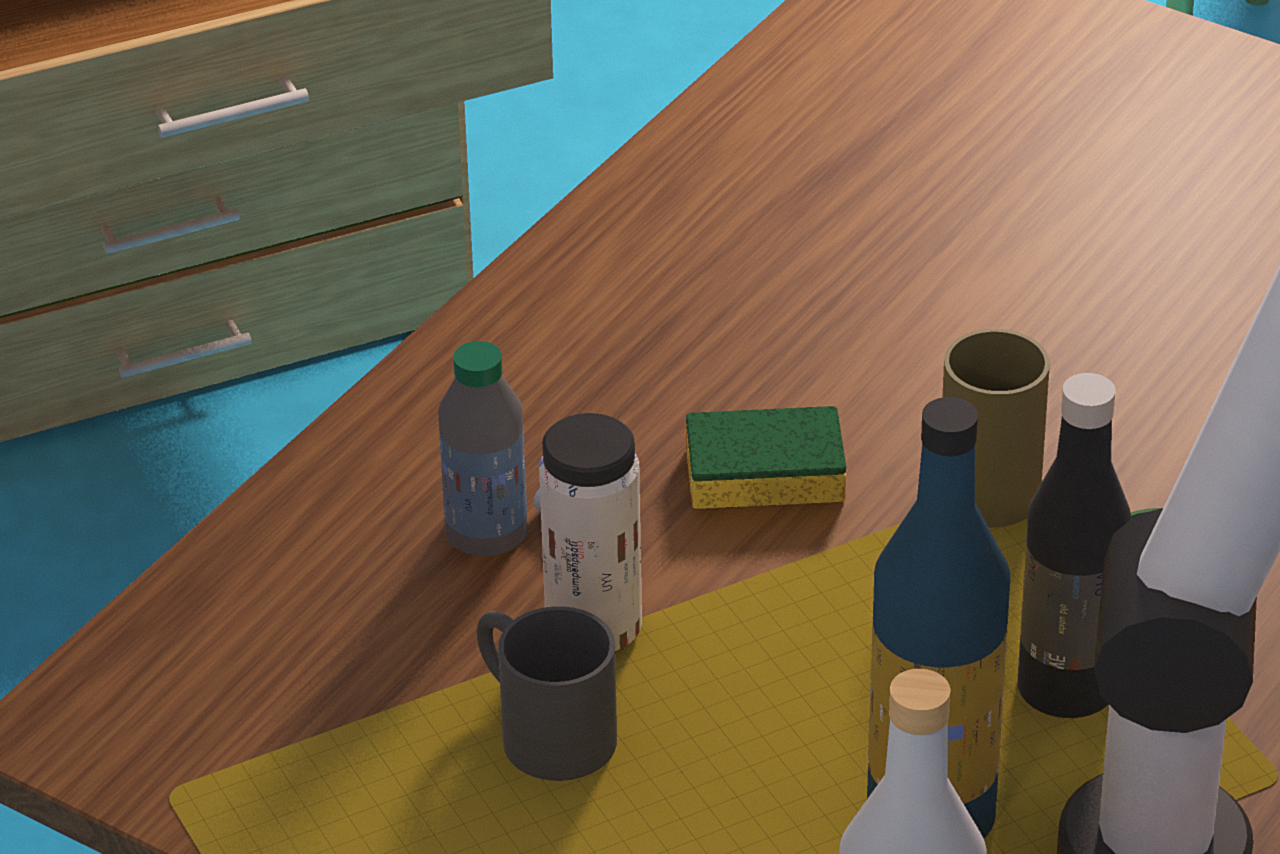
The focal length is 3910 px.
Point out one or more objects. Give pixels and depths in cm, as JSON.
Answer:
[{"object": "mug", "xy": [1005, 416], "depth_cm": 243.6}, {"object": "bottle", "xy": [945, 610], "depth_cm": 215.0}]

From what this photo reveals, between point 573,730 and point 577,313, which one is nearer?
point 573,730

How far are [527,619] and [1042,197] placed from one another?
0.634 meters

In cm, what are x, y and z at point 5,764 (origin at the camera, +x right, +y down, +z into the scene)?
(-38.0, 20.2, 234.0)

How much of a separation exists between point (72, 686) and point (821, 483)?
0.492 meters

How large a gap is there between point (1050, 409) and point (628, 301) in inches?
12.02

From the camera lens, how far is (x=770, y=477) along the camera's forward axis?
2497 mm

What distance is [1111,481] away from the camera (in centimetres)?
226.5

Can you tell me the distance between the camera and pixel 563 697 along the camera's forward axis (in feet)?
7.478

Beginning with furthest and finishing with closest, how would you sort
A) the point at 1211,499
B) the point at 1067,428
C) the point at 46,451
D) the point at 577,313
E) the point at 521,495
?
the point at 46,451, the point at 577,313, the point at 521,495, the point at 1067,428, the point at 1211,499

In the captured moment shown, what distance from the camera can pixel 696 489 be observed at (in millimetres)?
2500

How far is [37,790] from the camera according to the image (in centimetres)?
232.4

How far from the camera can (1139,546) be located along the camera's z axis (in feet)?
6.983

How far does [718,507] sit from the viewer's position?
8.237 ft

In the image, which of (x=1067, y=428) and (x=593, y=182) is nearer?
(x=1067, y=428)

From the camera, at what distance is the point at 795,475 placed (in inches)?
98.31

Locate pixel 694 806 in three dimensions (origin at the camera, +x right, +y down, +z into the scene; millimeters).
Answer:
(32, 224, 2304)

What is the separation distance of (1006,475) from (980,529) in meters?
0.323
